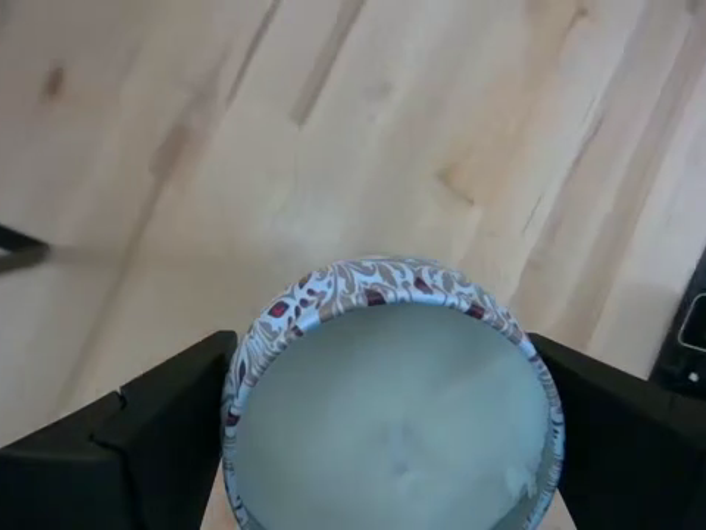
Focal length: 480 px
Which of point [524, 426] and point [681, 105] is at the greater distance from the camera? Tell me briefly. Of point [524, 426] and point [681, 105], the camera is farther from point [681, 105].
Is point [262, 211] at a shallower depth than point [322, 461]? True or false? false
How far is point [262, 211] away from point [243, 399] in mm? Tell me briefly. Measured point to point, point [262, 211] and point [243, 399] are 212 mm apart.
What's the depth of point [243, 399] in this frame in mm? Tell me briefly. From the viewpoint of this photo, point [243, 399] is 76 mm away.
